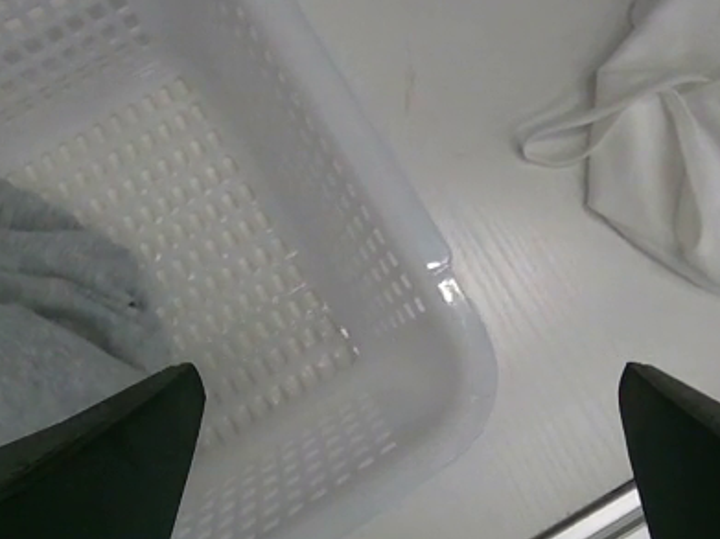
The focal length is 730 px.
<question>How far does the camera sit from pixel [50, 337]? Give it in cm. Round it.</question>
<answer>Around 30 cm.</answer>
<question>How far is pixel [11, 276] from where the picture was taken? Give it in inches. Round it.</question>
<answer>Maybe 13 in.</answer>
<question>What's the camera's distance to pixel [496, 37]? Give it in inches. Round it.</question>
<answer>Roughly 15 in from the viewpoint.</answer>
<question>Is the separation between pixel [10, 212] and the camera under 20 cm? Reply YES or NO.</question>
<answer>NO.</answer>
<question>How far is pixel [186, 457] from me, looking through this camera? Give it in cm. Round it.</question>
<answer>The depth is 15 cm.</answer>
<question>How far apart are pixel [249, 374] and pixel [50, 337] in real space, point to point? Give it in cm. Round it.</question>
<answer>Around 9 cm, point to point.</answer>
